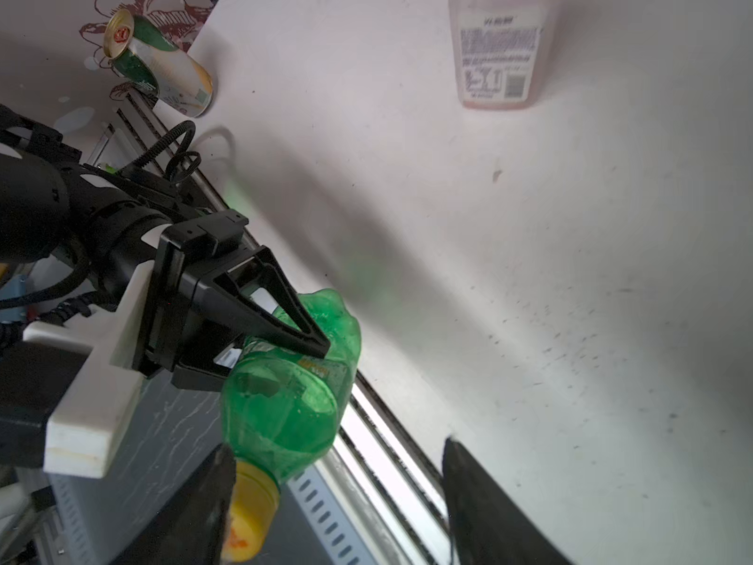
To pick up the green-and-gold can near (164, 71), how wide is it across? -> about 6.5cm
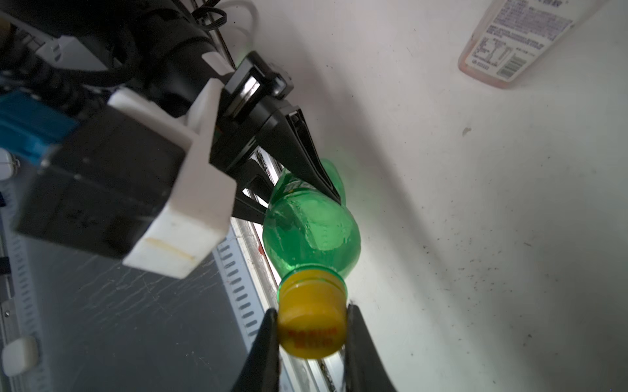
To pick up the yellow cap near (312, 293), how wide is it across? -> about 2.4cm
